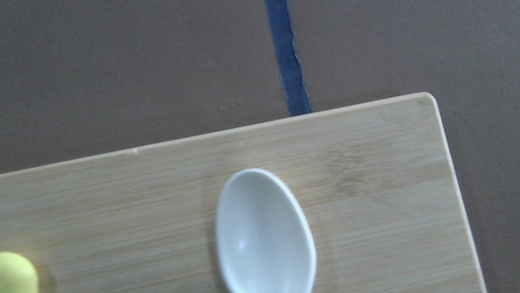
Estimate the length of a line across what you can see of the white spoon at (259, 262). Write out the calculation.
True size ≈ 3.6 cm
Opposite edges: (218, 262), (316, 262)
Apparent size = 316 - 218 = 98 px
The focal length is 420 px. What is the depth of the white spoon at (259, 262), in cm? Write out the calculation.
Distance = focal length · true size / apparent size = 420 · 3.6 / 98 = 15.4 cm
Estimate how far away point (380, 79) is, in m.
0.187
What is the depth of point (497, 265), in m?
0.181
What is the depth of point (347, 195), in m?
0.168
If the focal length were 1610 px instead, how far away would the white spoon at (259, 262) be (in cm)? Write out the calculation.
Distance = focal length · true size / apparent size = 1610 · 3.6 / 98 = 59.1 cm
